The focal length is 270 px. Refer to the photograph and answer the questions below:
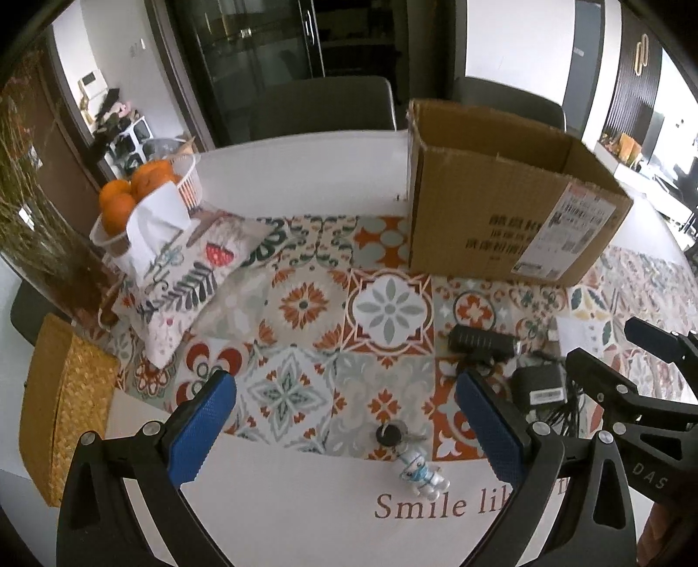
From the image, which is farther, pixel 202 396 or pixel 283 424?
pixel 283 424

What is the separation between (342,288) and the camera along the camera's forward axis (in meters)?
0.297

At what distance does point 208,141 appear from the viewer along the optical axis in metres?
1.368

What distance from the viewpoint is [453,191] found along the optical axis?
195 mm

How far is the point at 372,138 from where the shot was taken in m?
0.489

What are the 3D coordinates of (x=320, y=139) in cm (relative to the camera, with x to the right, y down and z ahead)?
(-5.6, -34.1, 50.9)

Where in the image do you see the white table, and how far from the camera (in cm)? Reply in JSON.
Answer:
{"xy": [306, 175], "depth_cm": 43.2}

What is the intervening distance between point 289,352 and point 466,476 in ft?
0.689

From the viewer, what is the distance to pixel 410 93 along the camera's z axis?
3.884ft

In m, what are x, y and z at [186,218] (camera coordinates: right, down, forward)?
(-0.193, -0.094, 0.272)

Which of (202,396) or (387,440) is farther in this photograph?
(387,440)

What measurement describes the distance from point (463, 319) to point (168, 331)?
0.321 metres

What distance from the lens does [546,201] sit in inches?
6.87

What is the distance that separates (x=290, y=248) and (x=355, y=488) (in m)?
0.286

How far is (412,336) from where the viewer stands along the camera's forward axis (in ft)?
0.855

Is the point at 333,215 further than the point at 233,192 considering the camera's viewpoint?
No

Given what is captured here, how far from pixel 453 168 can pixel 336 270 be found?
0.179 m

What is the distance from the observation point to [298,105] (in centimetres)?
52.8

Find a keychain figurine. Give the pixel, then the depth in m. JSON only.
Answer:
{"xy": [421, 473], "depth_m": 0.171}
